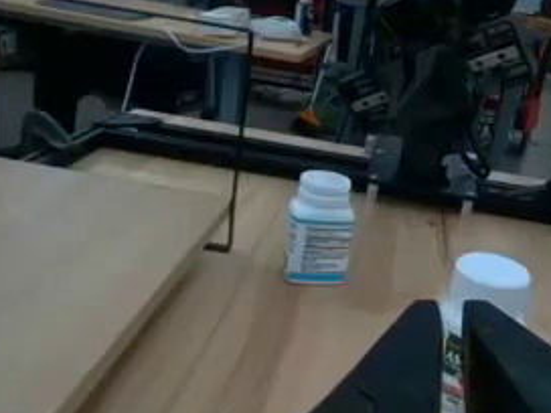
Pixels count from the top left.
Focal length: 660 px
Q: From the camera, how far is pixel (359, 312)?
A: approx. 486 millimeters
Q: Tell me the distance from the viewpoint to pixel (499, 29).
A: approx. 557 millimeters
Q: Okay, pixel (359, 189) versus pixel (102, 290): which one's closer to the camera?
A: pixel (102, 290)
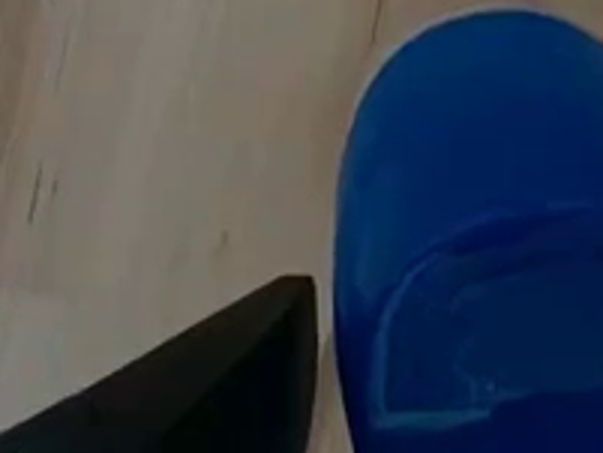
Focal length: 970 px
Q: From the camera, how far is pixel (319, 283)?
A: approx. 181 millimeters
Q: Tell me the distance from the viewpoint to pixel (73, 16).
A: approx. 179 millimeters
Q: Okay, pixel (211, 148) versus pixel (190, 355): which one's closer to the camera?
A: pixel (190, 355)
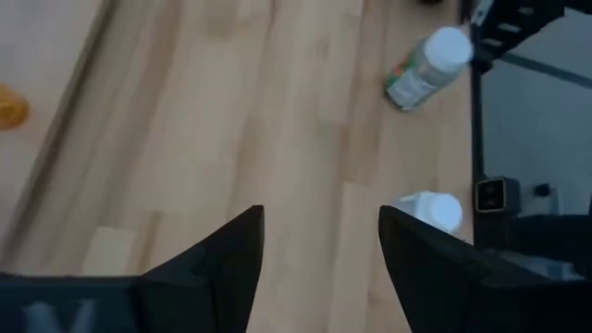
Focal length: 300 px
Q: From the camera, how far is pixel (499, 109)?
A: approx. 1592 millimeters
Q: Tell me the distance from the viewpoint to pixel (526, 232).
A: approx. 1002 millimeters
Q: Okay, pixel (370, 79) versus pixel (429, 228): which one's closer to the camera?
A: pixel (429, 228)
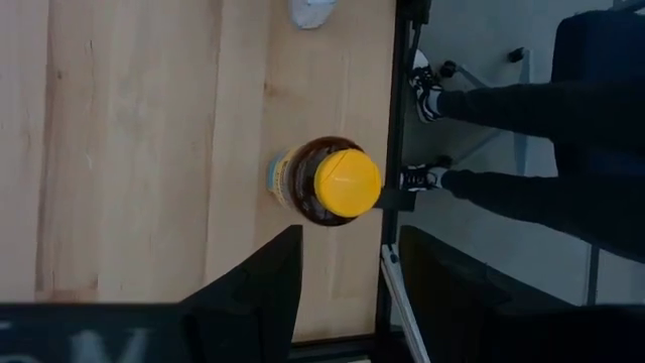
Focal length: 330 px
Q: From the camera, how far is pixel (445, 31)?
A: approx. 1397 millimeters
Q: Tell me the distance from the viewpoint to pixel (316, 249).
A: approx. 368 millimeters
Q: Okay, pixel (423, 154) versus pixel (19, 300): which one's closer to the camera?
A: pixel (19, 300)
